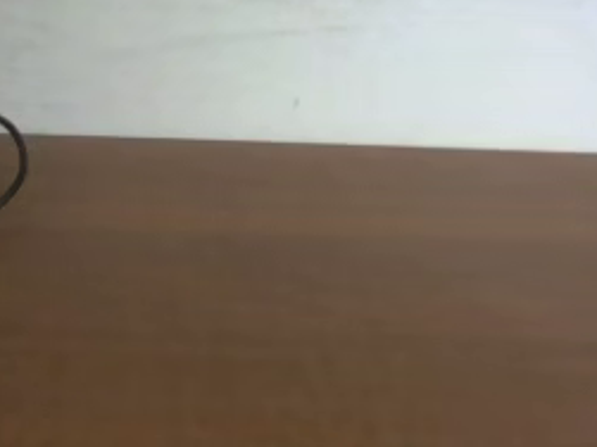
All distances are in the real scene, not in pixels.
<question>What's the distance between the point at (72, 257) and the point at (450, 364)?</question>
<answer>~0.218 m</answer>
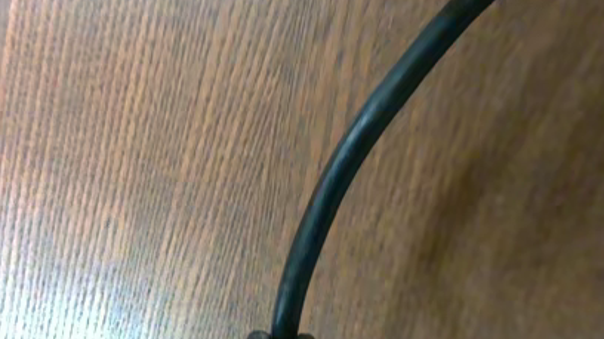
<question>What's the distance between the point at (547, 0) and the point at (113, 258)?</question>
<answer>~0.136 m</answer>
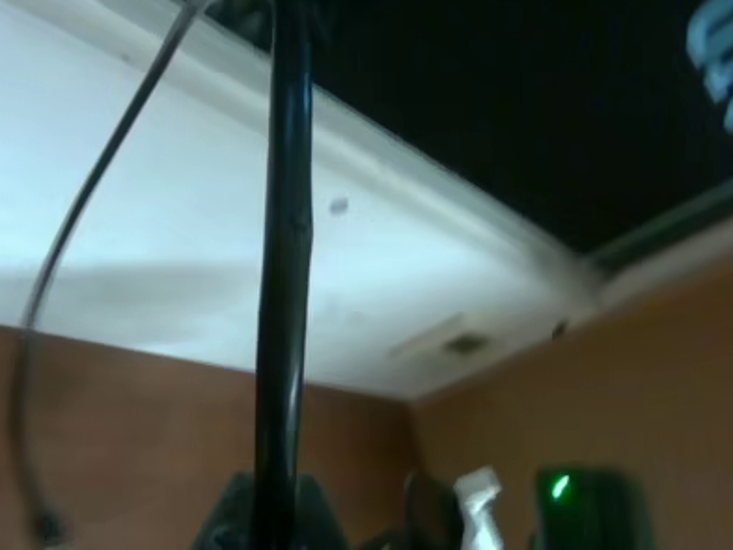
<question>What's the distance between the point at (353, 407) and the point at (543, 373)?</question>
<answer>~0.297 m</answer>
